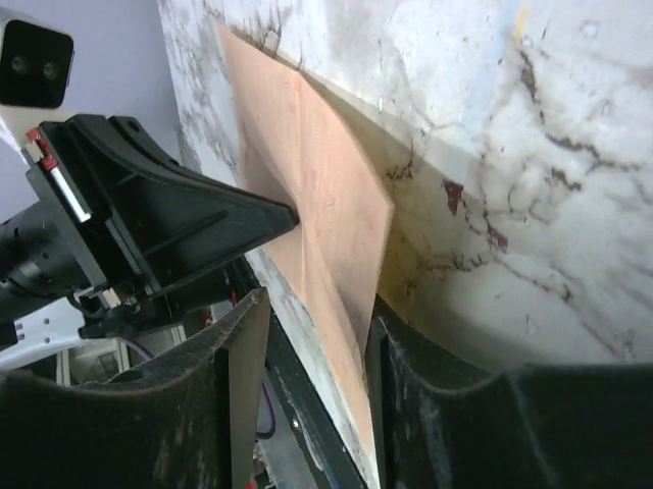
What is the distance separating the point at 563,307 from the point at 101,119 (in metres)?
0.227

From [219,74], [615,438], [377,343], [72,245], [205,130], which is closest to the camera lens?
[615,438]

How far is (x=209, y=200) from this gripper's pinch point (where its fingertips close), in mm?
98

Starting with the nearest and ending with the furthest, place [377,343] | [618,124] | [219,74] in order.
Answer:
1. [618,124]
2. [377,343]
3. [219,74]

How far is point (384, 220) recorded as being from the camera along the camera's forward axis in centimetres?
12.9

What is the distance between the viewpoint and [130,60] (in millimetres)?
539

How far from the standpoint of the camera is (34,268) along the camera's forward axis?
0.222 m

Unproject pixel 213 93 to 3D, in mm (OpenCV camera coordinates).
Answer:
(-95, -127, 328)

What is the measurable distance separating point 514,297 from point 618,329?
0.078 ft

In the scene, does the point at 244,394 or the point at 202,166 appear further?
the point at 202,166

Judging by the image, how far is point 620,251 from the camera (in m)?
0.070

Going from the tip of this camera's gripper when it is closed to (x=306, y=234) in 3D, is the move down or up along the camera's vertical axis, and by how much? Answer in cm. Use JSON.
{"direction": "up", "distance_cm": 2.6}

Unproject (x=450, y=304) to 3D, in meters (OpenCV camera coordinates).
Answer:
(0.036, 0.017, 0.119)

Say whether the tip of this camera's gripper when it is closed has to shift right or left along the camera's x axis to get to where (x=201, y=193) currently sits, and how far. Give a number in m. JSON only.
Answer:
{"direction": "left", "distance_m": 0.062}

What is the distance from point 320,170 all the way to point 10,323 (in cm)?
25.0

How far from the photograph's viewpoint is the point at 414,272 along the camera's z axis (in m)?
0.132

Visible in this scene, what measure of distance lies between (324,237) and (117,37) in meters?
0.516

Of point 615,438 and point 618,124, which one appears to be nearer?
point 615,438

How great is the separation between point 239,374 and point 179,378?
26mm

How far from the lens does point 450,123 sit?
0.100 meters

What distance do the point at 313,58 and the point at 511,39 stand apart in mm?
94

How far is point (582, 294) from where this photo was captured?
3.13 inches

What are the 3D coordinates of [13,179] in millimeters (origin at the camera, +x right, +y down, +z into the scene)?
(-448, -96, 561)

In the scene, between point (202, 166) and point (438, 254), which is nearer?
point (438, 254)

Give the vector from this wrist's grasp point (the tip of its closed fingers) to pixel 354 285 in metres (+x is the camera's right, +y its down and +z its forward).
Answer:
(0.016, -0.004, 0.013)

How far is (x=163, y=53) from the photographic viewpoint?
0.552 m

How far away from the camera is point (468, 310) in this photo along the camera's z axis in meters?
0.112
